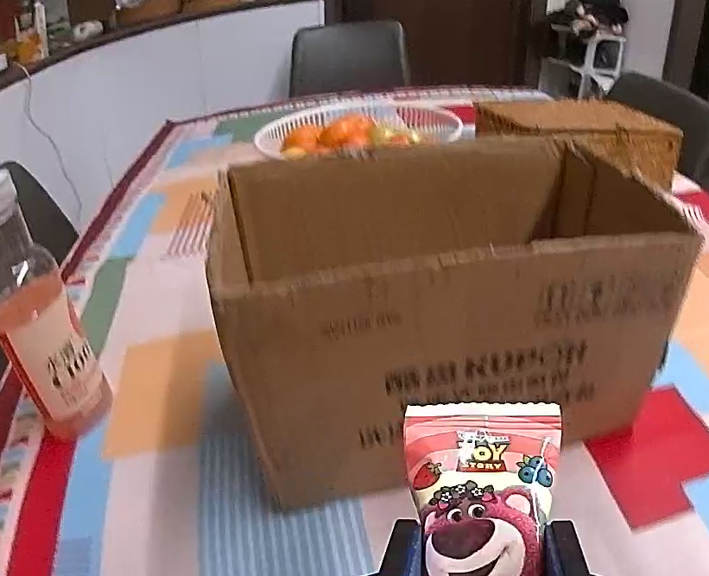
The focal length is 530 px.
Quick one: the spot at pixel (662,63) or the spot at pixel (267,388), which is farther out from the camera? Use a full sentence. -> Seen from the camera, of the spot at pixel (267,388) and the spot at pixel (662,63) the further one is the spot at pixel (662,63).
Estimate the distance between the camera and the spot at pixel (130,472). Use a full sentence. -> Seen from the camera, the spot at pixel (130,472) lies at a depth of 32.2 cm.
Depth to the spot at pixel (450,308), please. Use a full sentence. -> Seen from the camera, the spot at pixel (450,308) lies at a depth of 21.8 cm.
At what distance from the camera does the spot at pixel (554,259) appear? Use a full sentence. -> The spot at pixel (554,259) has a depth from the camera of 21.1 cm.
Work out whether the spot at pixel (407,235) or the spot at pixel (624,241) is the more distant one. Use a full sentence. -> Comparing the spot at pixel (407,235) with the spot at pixel (624,241), the object at greater depth is the spot at pixel (407,235).
I need the actual distance from the spot at pixel (624,241) to the spot at pixel (407,235), not the on-screen one. Use a full sentence. -> Measured point to point, the spot at pixel (624,241) and the spot at pixel (407,235) are 16.8 cm apart.
